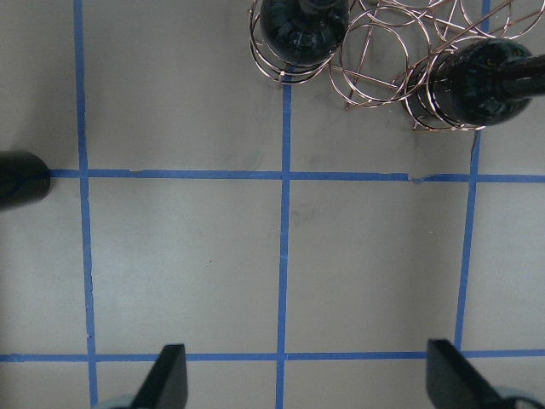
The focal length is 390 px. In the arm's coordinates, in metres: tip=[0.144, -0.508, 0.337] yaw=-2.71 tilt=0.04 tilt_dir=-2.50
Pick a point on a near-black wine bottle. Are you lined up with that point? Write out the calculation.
Near-black wine bottle: pixel (303, 31)
Spot straight below the gripper: (274, 228)
Error right in the picture ≈ 0.017 m
Error up in the picture ≈ 0.175 m
Picture right, in the arm's axes = (cos(yaw), sin(yaw)) = (cos(-2.71), sin(-2.71)) = (-0.908, -0.418)
Picture up, in the arm's axes = (-sin(yaw), cos(yaw)) = (0.418, -0.908)
Move = error right × picture right + error up × picture up = 0.017 × (-0.908, -0.418) + 0.175 × (0.418, -0.908) = (0.058, -0.166) m
Goal = tip + move = (0.144, -0.508) + (0.058, -0.166) = (0.202, -0.674) m
Distance to move = √(0.058² + (-0.166)²) = 0.176 m
Lined up (within 0.02 m)? 0.176 ≥ 0.02, so no
